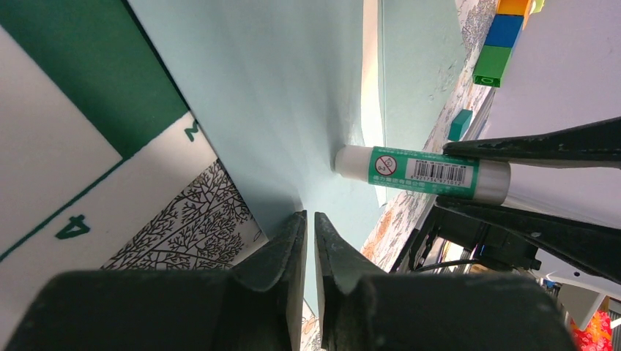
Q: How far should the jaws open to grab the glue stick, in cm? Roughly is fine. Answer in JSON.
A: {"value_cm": 2}
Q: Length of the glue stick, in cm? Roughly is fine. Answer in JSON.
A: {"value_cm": 8}
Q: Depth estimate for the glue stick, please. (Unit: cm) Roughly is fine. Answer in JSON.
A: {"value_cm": 14}
